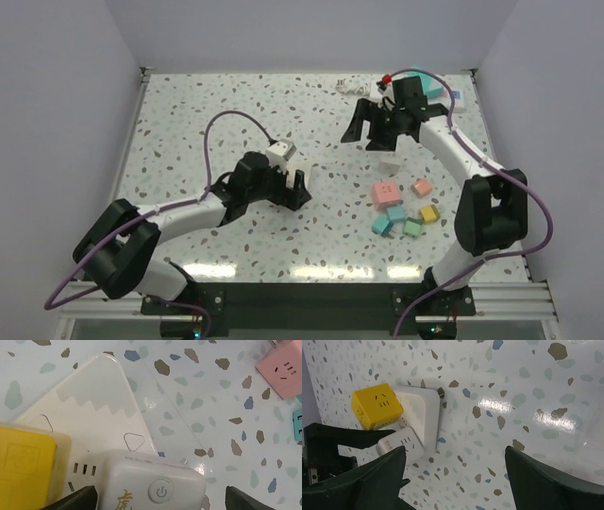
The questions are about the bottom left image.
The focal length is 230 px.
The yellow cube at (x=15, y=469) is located 8 centimetres from the end effector's fingertips.
